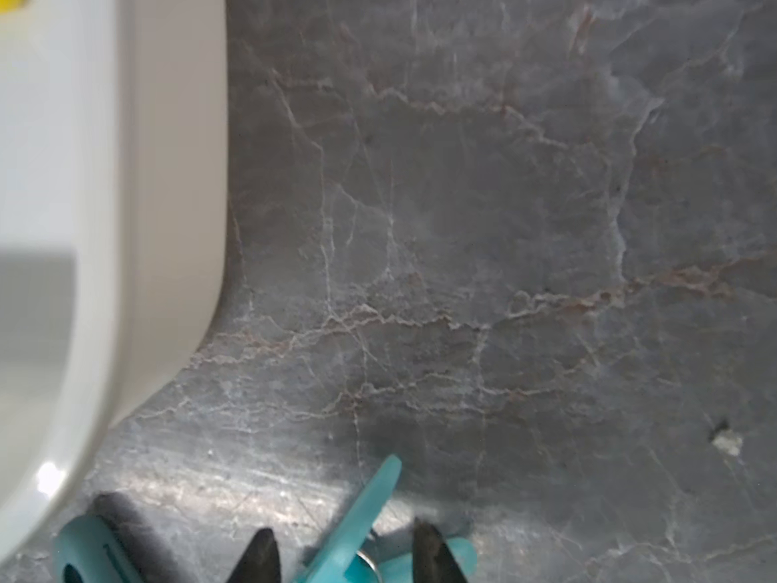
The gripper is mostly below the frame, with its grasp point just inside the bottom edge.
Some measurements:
To be in line with the teal clothespin at (353, 579), the fingertips should slide 0.4 centimetres to the right.
In the eye-in-hand camera, the up/down gap between the gripper's aim and the teal clothespin at (353, 579) is 2.4 centimetres down.
Looking down the gripper's axis, the fingertips are behind the teal clothespin at (353, 579) by 1.2 centimetres.
